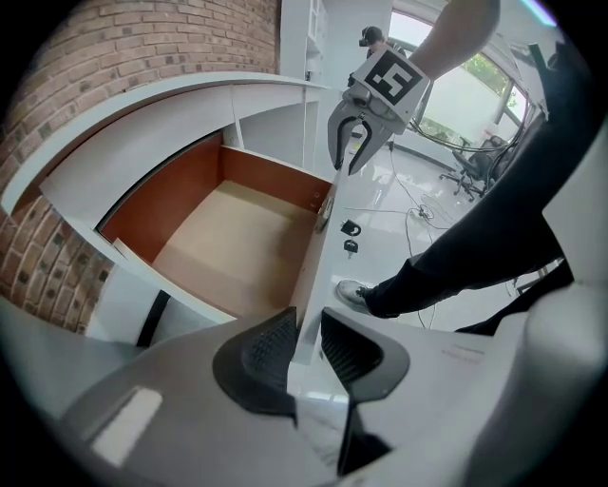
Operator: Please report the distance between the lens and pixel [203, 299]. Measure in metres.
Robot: 0.19 m
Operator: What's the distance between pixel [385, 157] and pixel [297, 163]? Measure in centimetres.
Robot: 171 cm
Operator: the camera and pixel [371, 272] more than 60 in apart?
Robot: no
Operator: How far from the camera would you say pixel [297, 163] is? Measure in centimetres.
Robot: 79 cm
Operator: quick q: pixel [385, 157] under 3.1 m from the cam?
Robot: yes
